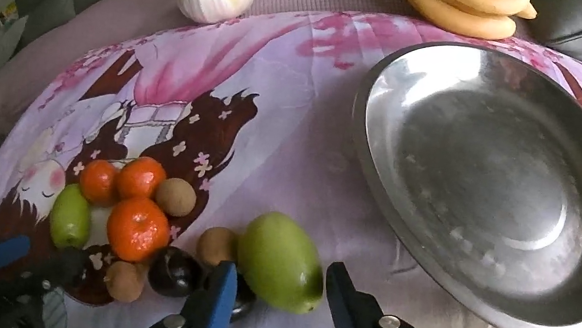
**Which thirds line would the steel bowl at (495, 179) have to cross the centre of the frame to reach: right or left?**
left

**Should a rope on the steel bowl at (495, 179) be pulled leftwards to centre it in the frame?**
yes

